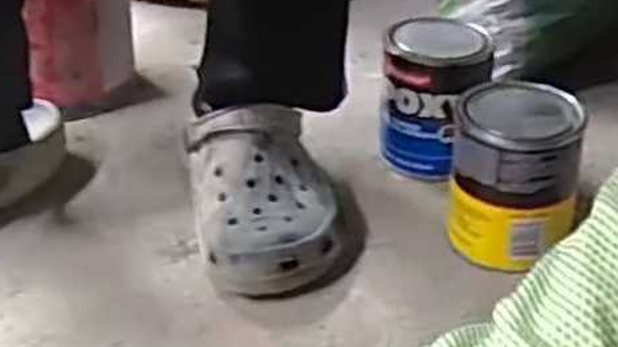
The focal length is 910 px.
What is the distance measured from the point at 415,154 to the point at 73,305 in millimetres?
318

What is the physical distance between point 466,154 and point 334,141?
9.04 inches

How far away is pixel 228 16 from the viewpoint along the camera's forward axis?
770 mm

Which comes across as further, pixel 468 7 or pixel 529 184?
pixel 468 7

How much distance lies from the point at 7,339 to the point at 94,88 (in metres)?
0.326

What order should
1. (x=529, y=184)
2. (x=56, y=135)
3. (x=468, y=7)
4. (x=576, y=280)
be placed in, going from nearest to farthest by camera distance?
(x=576, y=280) < (x=529, y=184) < (x=56, y=135) < (x=468, y=7)

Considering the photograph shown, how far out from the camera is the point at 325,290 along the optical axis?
2.370 feet

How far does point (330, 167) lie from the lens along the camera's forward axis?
2.855 ft

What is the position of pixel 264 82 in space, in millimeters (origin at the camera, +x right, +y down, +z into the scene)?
(-35, -76, 760)

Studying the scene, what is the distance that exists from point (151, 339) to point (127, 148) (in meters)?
0.265

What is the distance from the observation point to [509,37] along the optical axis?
93.4cm

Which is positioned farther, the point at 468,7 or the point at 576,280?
the point at 468,7

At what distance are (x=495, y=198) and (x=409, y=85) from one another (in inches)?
5.87

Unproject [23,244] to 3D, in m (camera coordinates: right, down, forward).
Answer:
(-0.226, 0.055, 0.774)

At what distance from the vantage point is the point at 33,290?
72.7cm

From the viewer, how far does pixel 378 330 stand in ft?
2.229

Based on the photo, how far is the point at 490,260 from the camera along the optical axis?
727 mm

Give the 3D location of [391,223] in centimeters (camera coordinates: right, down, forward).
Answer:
(7.4, 4.3, 79.7)

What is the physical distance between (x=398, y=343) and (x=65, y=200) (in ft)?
1.129

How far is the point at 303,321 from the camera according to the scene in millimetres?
696

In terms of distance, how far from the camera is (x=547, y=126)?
0.686 meters

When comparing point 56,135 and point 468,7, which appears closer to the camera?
point 56,135

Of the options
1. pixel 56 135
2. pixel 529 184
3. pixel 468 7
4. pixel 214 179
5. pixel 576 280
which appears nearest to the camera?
pixel 576 280
